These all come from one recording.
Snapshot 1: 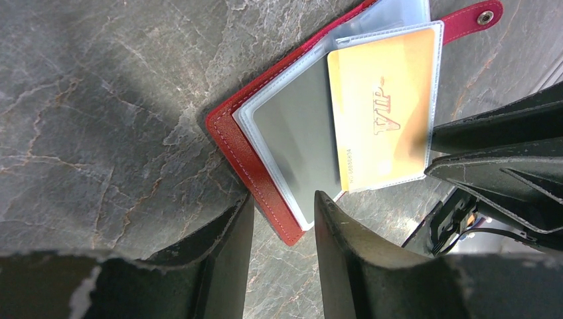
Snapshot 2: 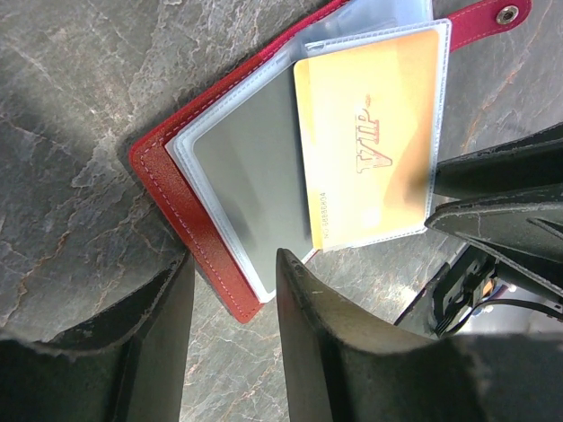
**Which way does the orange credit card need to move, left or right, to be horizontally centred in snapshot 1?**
left

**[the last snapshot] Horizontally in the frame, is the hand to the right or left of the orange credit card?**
left

